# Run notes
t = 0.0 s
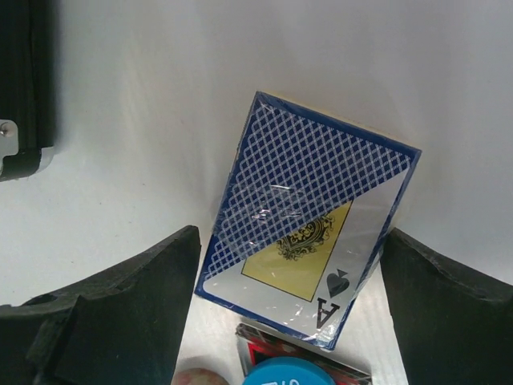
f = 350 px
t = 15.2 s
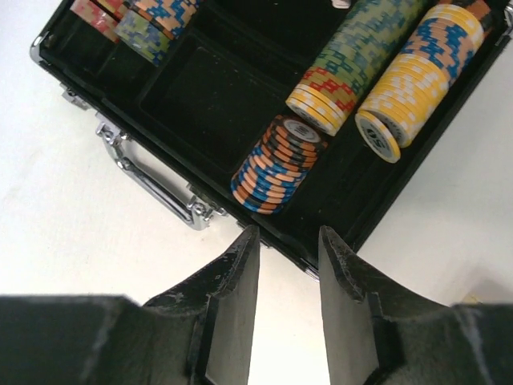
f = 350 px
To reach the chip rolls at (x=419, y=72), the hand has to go right.
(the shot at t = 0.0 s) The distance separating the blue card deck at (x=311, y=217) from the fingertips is 2 cm.
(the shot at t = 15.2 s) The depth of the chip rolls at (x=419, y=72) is 20 cm.
